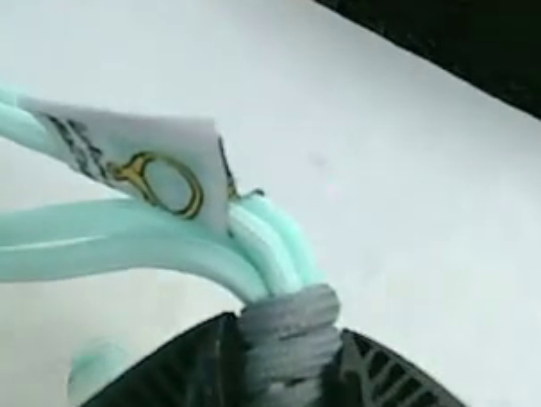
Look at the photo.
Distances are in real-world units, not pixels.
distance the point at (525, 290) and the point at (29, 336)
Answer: 27.6 centimetres.
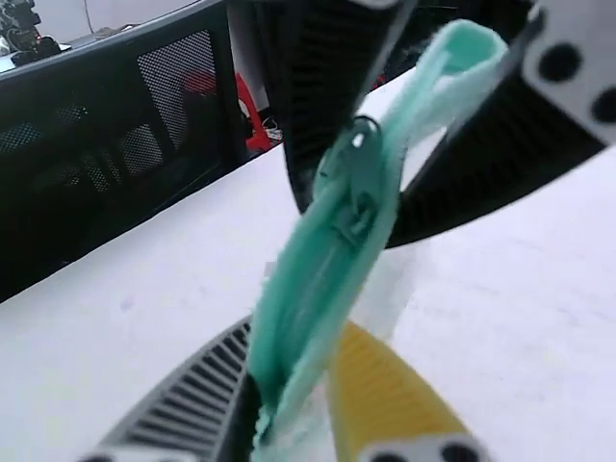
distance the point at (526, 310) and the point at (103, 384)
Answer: 32.2 centimetres.
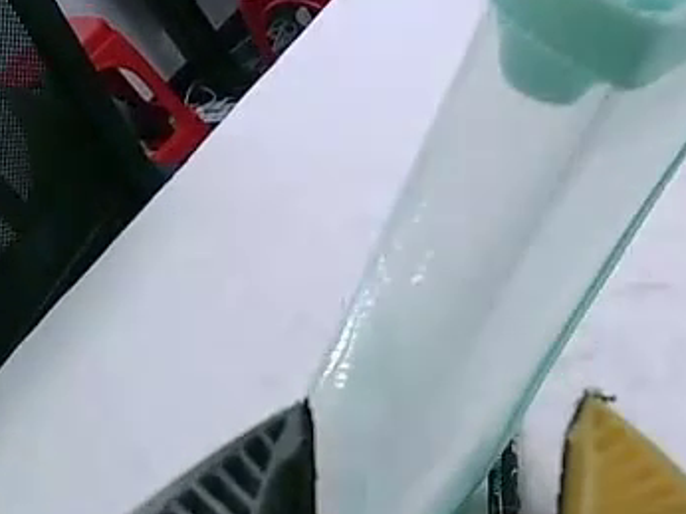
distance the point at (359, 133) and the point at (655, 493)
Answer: 41.7 centimetres.
